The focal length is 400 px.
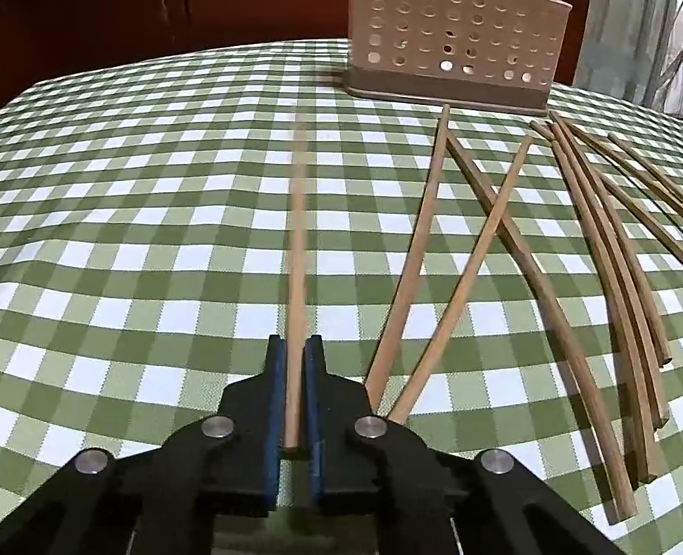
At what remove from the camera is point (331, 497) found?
0.068 metres

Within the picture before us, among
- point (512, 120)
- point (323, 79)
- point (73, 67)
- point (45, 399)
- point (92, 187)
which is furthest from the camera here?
point (73, 67)

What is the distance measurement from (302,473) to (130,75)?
1.305 ft

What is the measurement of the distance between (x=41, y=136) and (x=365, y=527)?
0.334 m

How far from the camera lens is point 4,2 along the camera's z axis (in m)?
0.408

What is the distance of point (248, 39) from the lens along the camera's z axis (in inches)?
23.29

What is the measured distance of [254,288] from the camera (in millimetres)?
150

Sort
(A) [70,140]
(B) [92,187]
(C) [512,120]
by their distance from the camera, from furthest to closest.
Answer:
(C) [512,120] > (A) [70,140] > (B) [92,187]

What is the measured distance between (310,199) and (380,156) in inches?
2.41

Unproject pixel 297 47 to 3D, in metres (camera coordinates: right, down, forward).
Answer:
(-0.050, -0.292, 0.455)

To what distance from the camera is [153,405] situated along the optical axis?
114mm

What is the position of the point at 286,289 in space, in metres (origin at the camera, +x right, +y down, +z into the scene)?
(-0.021, 0.005, 0.152)

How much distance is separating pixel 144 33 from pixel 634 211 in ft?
2.471

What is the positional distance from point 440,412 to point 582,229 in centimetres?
14.2

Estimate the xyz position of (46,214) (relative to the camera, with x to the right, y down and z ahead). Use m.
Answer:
(-0.158, -0.032, 0.174)

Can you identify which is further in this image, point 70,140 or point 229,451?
point 70,140

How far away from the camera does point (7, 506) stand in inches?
3.04

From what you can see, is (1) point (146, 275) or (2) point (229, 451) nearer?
(2) point (229, 451)

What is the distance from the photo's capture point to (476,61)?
269 mm

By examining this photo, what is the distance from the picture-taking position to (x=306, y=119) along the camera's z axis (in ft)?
0.850

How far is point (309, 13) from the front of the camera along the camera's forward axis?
564mm

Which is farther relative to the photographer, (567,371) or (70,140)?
(70,140)

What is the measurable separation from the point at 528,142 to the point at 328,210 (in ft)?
0.556
